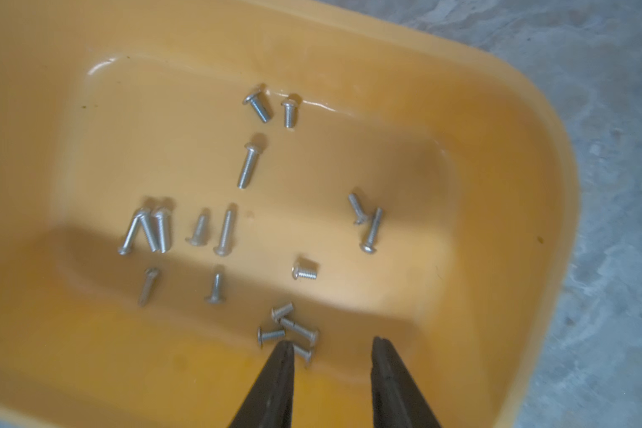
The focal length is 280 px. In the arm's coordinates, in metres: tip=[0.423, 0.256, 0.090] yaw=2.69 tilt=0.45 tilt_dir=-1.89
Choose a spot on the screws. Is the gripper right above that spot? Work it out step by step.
Screws: pixel (249, 165)
Spot straight below the gripper: (341, 284)
Offset right in the image ≈ -0.051 m
Offset up in the image ≈ 0.062 m
Image right, in the arm's axes = (cos(yaw), sin(yaw)) = (cos(2.69), sin(2.69)) = (-0.900, 0.436)
Image up, in the arm's axes = (-sin(yaw), cos(yaw)) = (-0.436, -0.900)
Move = offset right × image right + offset up × image up = -0.051 × (-0.900, 0.436) + 0.062 × (-0.436, -0.900) = (0.019, -0.078) m
Goal = tip + move = (0.423, 0.256) + (0.019, -0.078) = (0.442, 0.178) m
Length of the move = √(0.019² + (-0.078)²) = 0.080 m
Lined up (within 0.02 m)? 0.080 ≥ 0.02, so no
